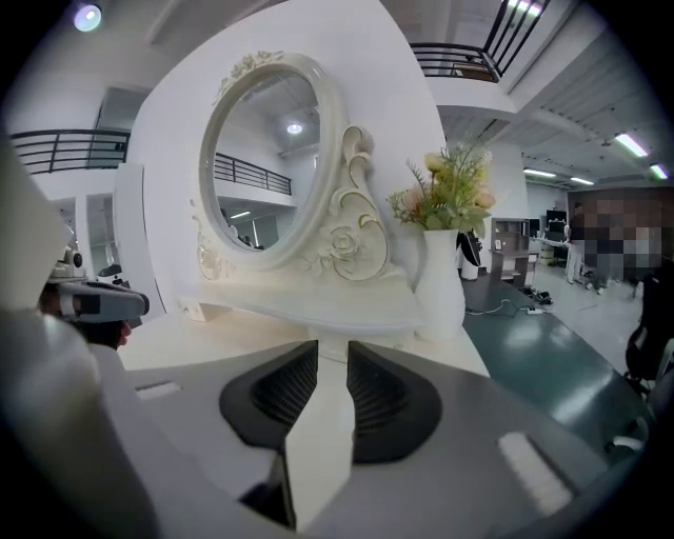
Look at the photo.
The camera sees the white vase at pixel (437, 290) at a depth of 26cm.
The spot at pixel (422, 196) sits 24cm from the camera.
The additional distance from the camera to the spot at pixel (263, 276), beyond the spot at pixel (432, 275), is 17cm.
The z-distance from the camera to the spot at pixel (440, 315) is 25cm.
The camera sees the spot at pixel (358, 261) at a depth of 34cm.
